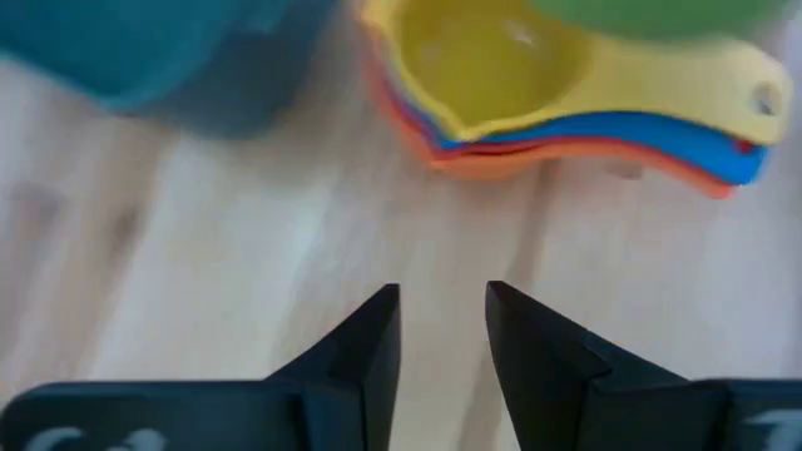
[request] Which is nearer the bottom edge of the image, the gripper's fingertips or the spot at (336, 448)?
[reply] The spot at (336, 448).
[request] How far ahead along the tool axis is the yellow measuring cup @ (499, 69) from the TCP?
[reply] Approximately 6.9cm.
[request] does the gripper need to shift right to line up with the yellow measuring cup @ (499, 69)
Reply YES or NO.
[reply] YES.
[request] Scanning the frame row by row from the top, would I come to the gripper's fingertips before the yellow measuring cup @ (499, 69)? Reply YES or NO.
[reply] NO.
